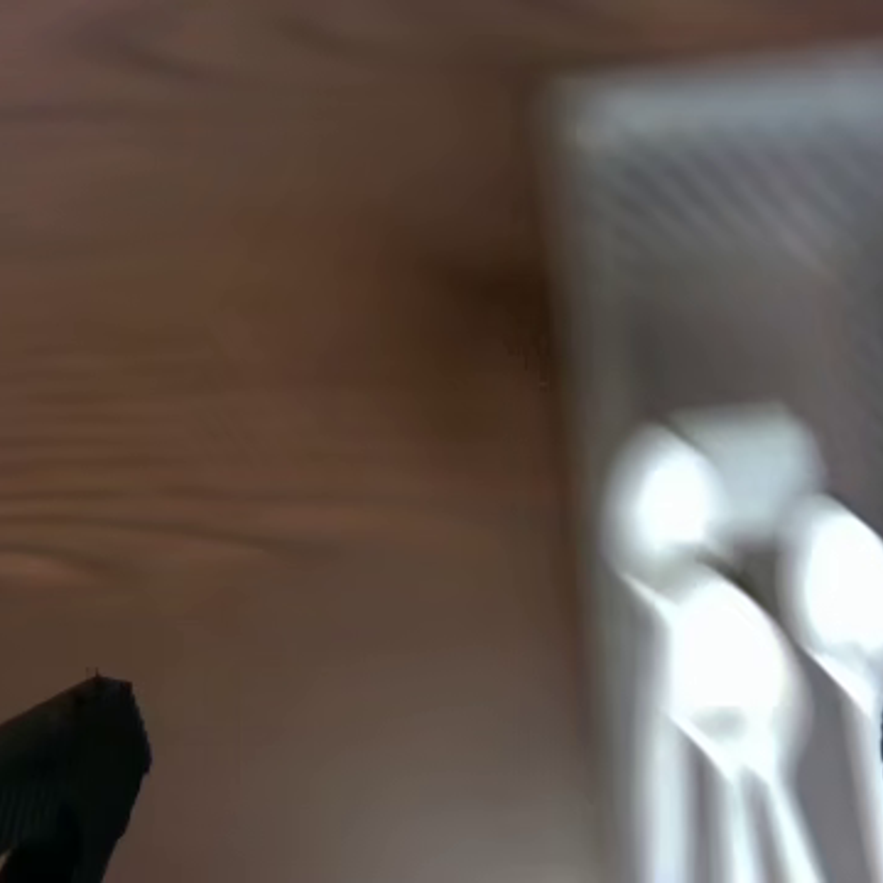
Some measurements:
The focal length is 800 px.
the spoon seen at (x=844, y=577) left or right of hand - Right.
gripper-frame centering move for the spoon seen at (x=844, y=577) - Right by 13.0 cm; down by 10.7 cm.
